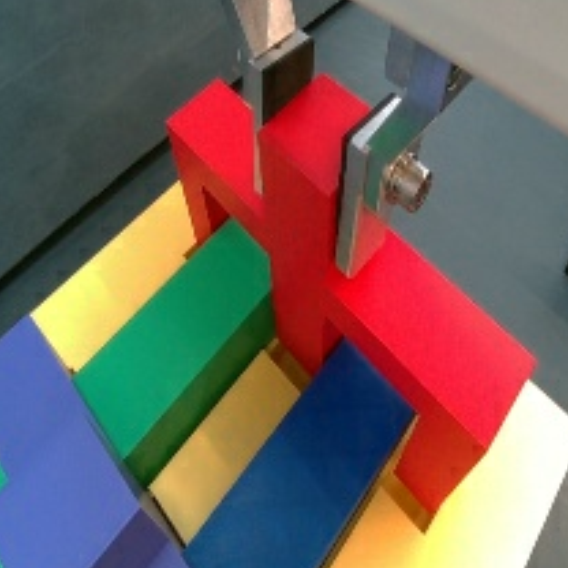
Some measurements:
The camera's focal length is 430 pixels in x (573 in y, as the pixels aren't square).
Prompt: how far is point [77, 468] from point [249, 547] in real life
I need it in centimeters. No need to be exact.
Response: I get 6 cm.

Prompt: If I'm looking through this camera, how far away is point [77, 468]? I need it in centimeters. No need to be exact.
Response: 12 cm or so.

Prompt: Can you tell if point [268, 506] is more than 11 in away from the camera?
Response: nope

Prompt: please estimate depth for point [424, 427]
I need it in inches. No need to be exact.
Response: Depth: 6 in.

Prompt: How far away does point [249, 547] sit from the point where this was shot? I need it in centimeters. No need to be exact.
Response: The depth is 15 cm.

